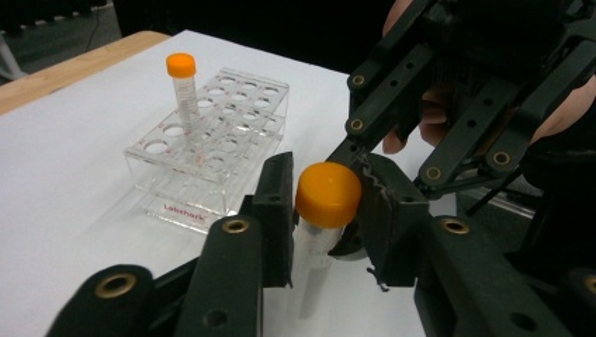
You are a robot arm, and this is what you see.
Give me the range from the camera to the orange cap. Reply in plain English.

Approximately 8.9 cm.

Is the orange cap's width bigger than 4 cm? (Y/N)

N.

